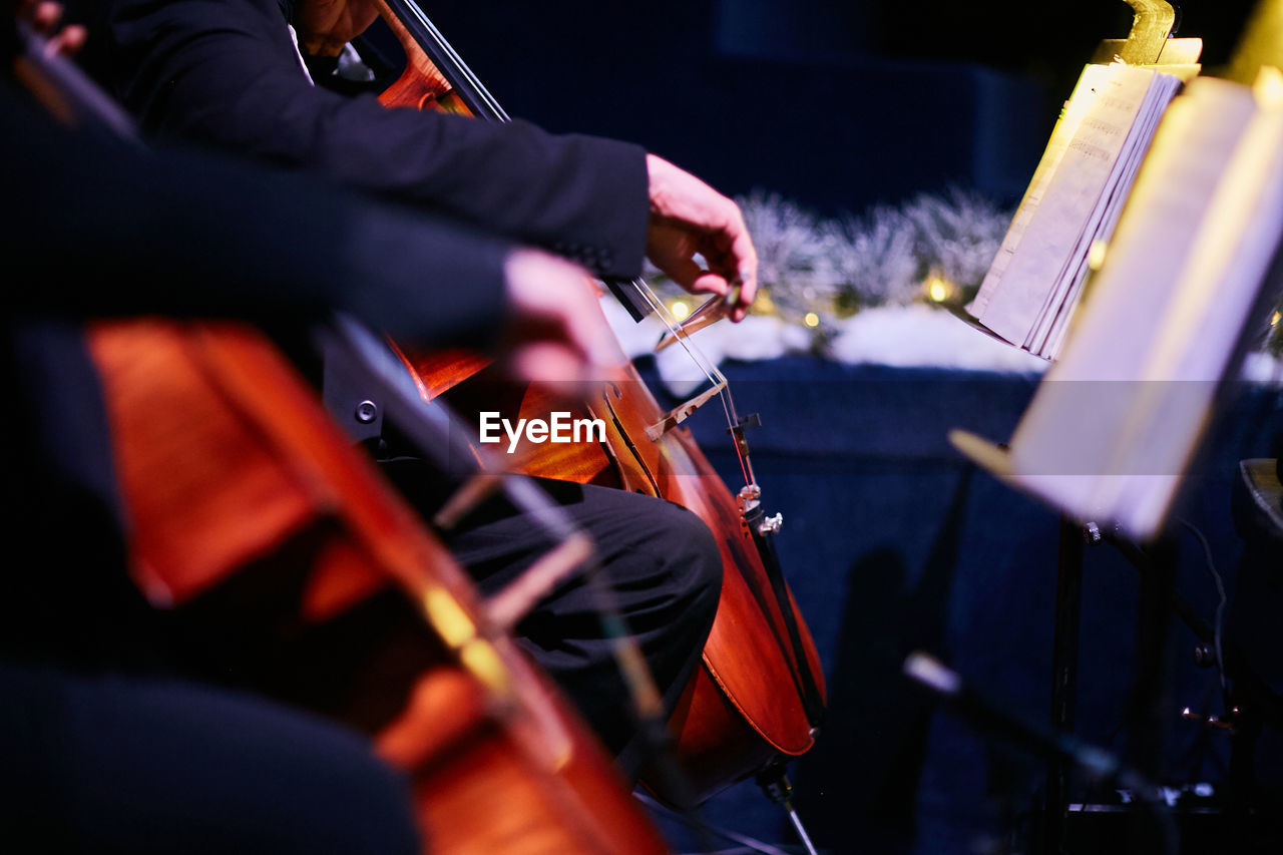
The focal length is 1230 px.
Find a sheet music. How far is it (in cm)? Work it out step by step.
Location: (1162, 314)
Edges: (1081, 517), (1250, 94)
Apparent size = √((1250 - 1081)² + (517 - 94)²) = 456 px
True size ≈ 29.0 cm
Distance from the camera = focal length · true size / apparent size = 1230 · 29.0 / 456 = 78.2 cm
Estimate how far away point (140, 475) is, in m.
0.642
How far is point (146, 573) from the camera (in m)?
0.642
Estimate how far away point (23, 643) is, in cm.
60.9
